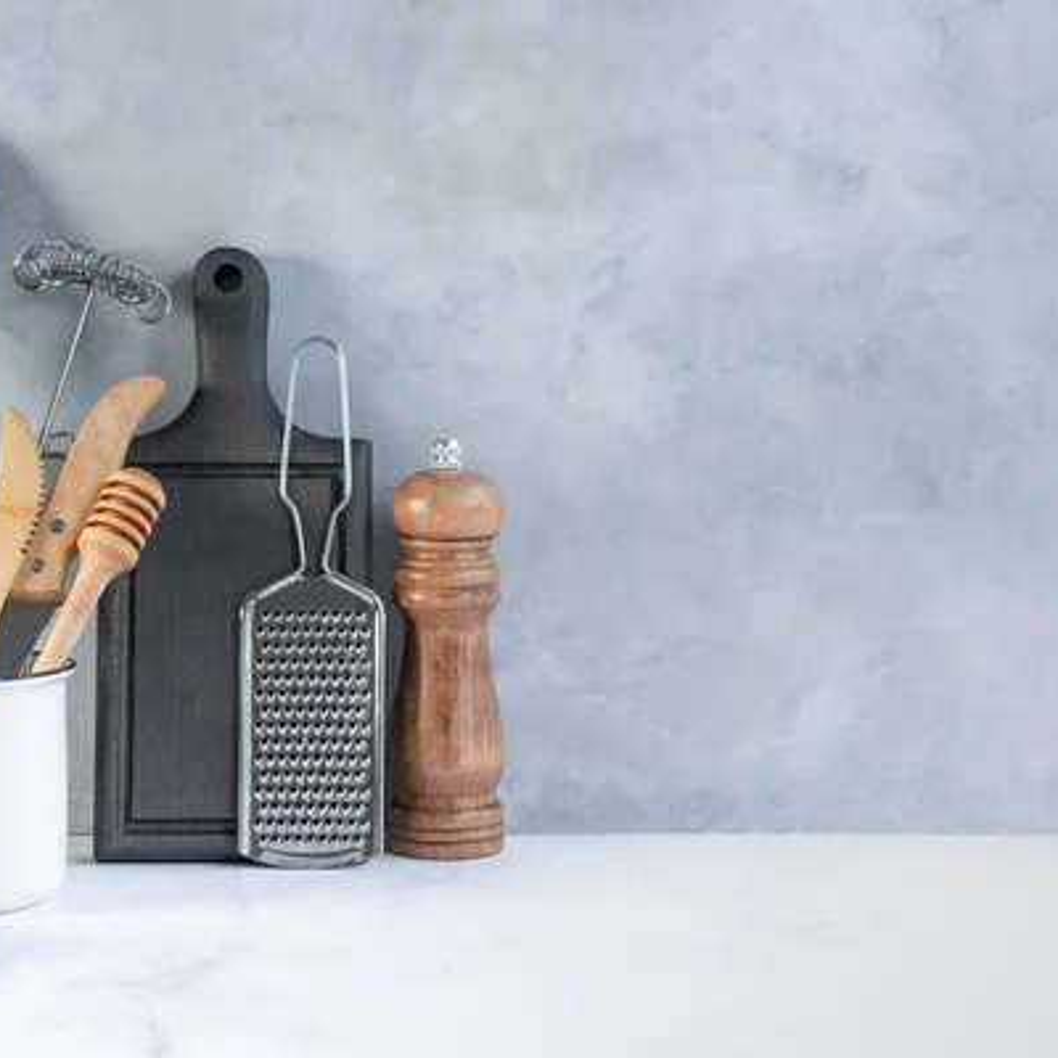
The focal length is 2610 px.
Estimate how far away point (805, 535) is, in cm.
117.5
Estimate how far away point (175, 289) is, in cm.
115.3
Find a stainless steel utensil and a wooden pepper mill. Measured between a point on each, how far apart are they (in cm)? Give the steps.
Stainless steel utensil: at (313, 696), depth ≈ 111.1 cm
Wooden pepper mill: at (445, 665), depth ≈ 112.1 cm
Difference in the image plane ≈ 5.8 cm
Depth difference = 112.1 - 111.1 = 1.0 cm
Straight-line distance = √(difference in the image plane² + depth difference²) = √(5.8² + 1.0²) = 5.9 cm
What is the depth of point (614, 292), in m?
1.165
